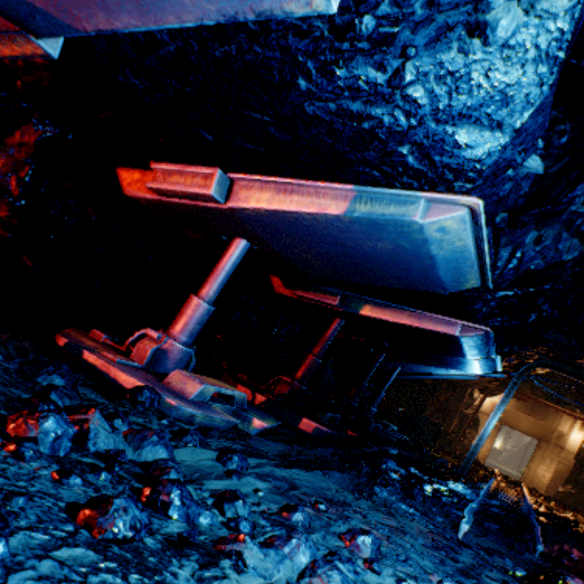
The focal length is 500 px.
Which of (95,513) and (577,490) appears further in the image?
(577,490)

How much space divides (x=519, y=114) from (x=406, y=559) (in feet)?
8.88

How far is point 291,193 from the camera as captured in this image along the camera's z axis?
12.6 feet

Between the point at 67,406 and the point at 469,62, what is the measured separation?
111 inches

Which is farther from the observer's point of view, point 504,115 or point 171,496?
point 504,115

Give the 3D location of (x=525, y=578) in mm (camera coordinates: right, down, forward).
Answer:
(2085, 2549, 3955)

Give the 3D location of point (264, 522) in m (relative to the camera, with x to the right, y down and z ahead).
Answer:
(-0.14, 1.21, 2.45)

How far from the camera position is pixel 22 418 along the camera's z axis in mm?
1991

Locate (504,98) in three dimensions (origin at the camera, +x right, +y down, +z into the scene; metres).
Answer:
(1.17, -1.02, 2.86)

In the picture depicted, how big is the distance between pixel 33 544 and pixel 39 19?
2.21 metres

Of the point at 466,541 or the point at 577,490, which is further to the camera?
the point at 577,490

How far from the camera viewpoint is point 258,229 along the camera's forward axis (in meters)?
4.40

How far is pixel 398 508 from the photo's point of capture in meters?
4.24

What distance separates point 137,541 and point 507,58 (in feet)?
9.12

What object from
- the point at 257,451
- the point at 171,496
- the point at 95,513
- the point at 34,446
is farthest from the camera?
the point at 257,451

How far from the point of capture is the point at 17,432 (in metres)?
1.96

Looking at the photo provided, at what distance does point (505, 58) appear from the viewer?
8.74ft

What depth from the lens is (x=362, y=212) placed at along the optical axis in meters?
3.56

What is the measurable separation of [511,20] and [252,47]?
1.23m

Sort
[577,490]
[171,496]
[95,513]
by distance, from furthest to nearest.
[577,490] > [171,496] > [95,513]

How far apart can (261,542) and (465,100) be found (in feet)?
8.32

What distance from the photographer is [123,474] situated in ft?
7.45

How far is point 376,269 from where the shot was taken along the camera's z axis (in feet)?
15.2
